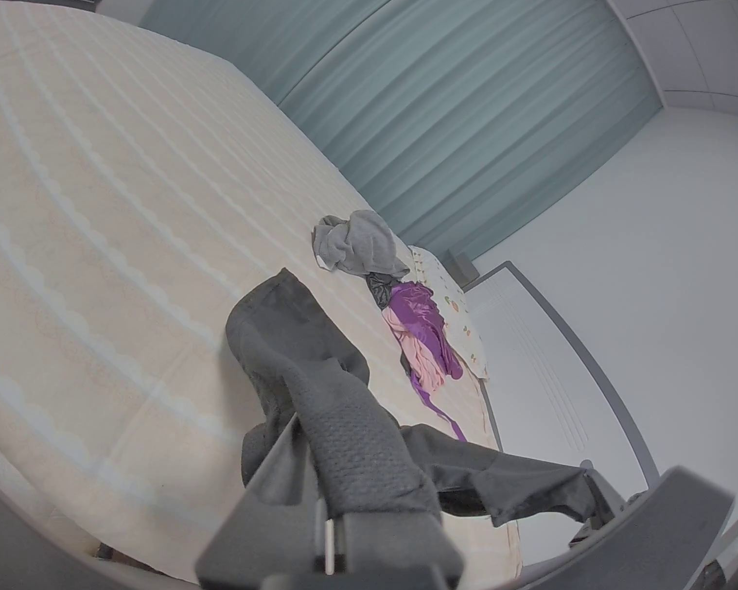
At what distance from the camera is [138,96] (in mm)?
259

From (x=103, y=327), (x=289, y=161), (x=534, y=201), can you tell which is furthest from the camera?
(x=534, y=201)

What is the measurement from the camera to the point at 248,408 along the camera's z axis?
0.721 feet

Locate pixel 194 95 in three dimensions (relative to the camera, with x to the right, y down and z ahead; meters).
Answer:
(-0.429, -0.511, 0.426)

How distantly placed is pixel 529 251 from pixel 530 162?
1.990 ft

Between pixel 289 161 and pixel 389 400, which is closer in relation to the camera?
pixel 389 400

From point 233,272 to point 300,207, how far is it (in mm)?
327

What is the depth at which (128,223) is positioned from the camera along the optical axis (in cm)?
18.8

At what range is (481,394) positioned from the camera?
3.137 feet

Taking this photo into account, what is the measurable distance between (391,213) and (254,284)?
1.494m

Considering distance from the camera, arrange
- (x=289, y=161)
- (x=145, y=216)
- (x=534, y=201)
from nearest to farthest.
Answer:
(x=145, y=216) < (x=289, y=161) < (x=534, y=201)

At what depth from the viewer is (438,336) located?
2.029ft

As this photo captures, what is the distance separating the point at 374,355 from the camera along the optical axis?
482 mm

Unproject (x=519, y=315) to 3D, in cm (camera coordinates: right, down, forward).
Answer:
(73.1, 10.3, 114.6)

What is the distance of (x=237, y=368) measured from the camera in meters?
0.232

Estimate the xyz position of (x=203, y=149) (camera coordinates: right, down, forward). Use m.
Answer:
(-0.301, -0.271, 0.359)

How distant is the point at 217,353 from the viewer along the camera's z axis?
0.221m

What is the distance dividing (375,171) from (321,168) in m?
0.665

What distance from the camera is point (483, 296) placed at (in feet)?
4.626

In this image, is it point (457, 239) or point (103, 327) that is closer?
point (103, 327)

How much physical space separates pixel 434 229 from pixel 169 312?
5.680 ft

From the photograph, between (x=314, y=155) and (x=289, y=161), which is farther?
(x=314, y=155)

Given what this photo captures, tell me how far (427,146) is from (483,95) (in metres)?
0.498
